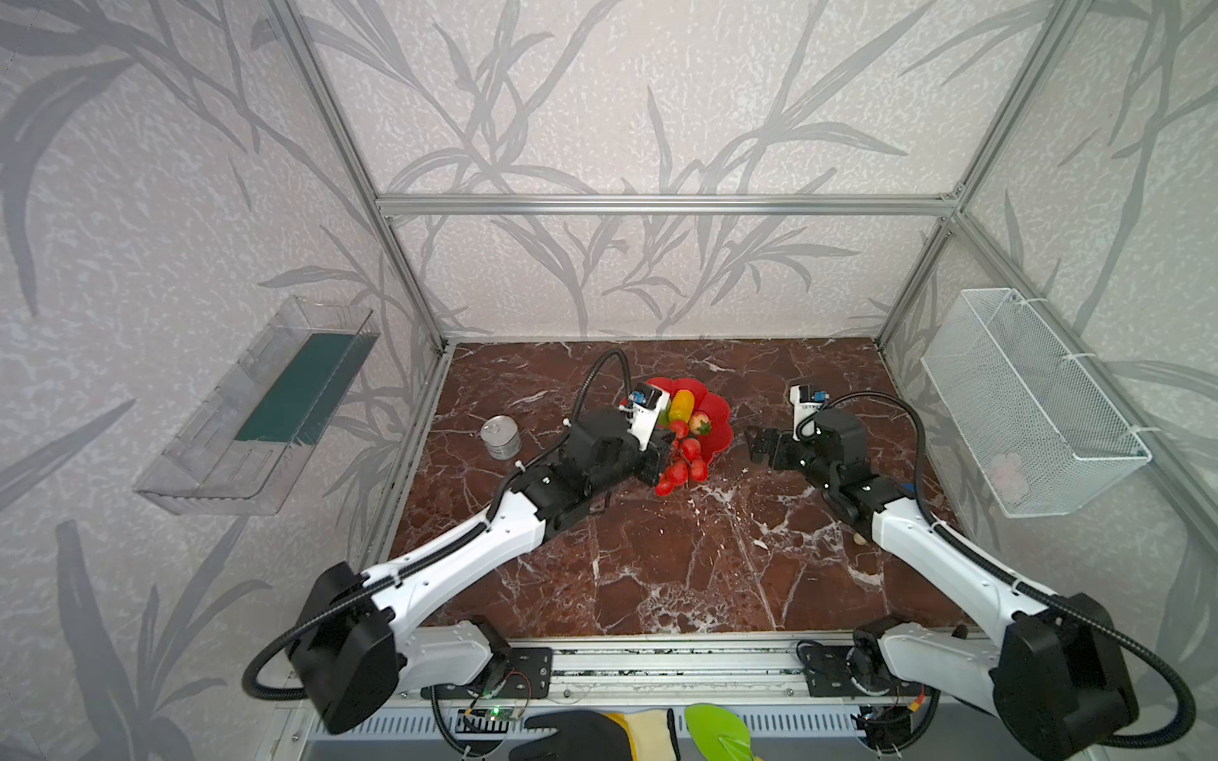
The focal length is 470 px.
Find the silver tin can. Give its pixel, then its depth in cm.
(500, 434), 98.8 cm
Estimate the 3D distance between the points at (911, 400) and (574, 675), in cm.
98.8
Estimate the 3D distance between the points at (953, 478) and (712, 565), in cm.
59.0
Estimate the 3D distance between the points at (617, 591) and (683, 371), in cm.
54.3
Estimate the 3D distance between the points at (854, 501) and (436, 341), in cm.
106.3
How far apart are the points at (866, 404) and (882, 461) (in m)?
0.155
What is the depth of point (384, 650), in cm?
40.5
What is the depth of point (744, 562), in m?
0.875
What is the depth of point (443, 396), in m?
1.128
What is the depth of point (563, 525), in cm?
56.3
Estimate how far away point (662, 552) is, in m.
0.887
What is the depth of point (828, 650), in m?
0.772
